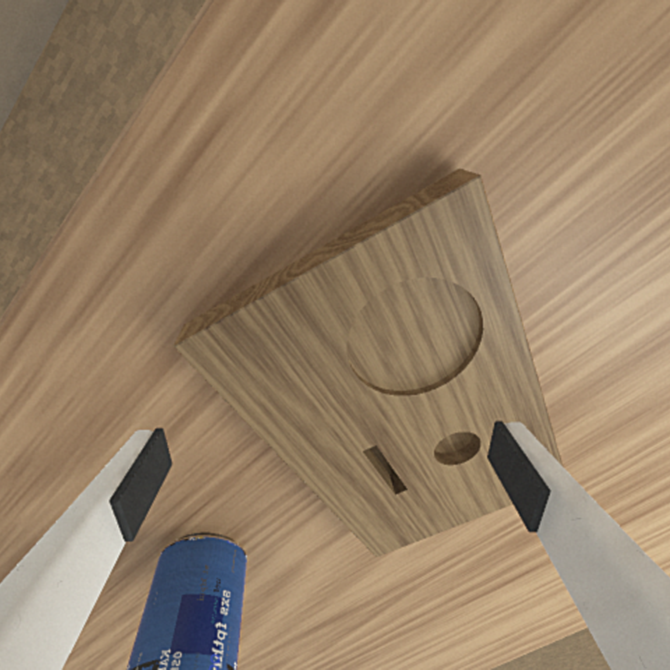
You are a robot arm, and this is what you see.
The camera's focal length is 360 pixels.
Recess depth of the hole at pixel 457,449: 8mm
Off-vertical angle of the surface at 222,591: 0°
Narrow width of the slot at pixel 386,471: 7mm
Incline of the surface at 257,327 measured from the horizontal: 0°
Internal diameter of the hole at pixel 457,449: 24mm
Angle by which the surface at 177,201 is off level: 0°
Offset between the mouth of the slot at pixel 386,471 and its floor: 13mm
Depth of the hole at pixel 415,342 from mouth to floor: 3mm
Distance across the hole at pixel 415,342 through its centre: 55mm
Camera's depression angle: 58°
